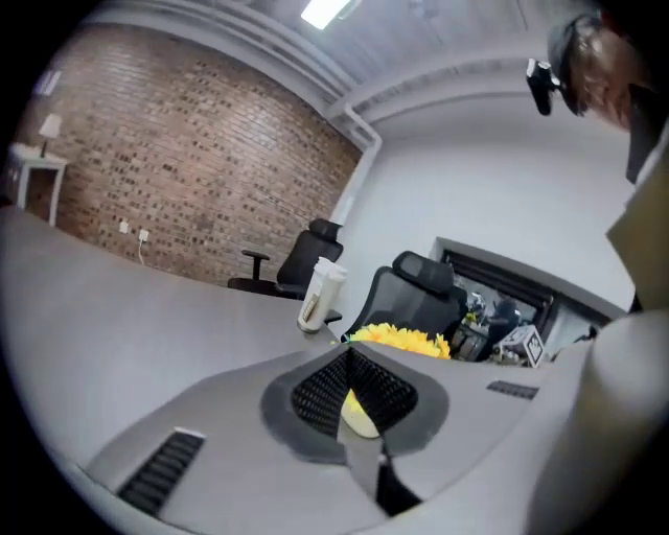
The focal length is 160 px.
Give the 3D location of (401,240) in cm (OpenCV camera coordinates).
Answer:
(44.8, -16.6, 127.6)

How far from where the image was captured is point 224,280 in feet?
4.69

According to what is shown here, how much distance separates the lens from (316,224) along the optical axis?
4.399 feet

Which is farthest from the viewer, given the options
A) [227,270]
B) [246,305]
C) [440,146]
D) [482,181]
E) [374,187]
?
[374,187]

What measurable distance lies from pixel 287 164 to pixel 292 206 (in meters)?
0.46

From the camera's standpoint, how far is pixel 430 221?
1139 mm

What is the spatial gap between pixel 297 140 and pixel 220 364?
1.95 metres

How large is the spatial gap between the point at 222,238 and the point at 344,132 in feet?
6.16

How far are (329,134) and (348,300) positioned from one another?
75.99 inches

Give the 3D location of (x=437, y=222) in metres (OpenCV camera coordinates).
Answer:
(0.679, -0.295, 1.095)

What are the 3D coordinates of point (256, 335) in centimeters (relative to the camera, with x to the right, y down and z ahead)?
(-19.5, 16.1, 28.8)

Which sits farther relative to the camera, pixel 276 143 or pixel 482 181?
pixel 276 143

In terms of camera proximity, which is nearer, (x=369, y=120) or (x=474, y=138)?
(x=474, y=138)

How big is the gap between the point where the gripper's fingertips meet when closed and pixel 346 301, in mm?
1454

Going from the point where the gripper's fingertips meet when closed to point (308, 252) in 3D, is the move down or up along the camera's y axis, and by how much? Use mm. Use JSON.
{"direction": "up", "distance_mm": 122}

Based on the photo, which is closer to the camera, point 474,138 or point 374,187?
point 474,138

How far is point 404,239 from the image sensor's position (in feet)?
4.16

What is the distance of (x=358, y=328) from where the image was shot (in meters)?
0.86

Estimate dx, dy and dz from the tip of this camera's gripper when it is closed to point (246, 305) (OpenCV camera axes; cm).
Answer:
(-28.0, 6.7, 25.8)

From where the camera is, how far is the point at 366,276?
1.44 metres

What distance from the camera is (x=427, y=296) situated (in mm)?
797

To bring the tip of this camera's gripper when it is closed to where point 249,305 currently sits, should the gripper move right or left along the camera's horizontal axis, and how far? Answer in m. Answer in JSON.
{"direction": "left", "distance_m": 0.274}

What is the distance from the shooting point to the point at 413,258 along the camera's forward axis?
0.87 meters

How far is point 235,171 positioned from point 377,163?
1.62 meters

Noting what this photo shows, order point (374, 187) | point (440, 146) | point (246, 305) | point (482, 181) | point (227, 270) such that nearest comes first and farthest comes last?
point (246, 305)
point (482, 181)
point (440, 146)
point (227, 270)
point (374, 187)

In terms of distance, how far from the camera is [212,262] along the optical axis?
51.68 inches

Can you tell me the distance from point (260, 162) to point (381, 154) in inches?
57.73
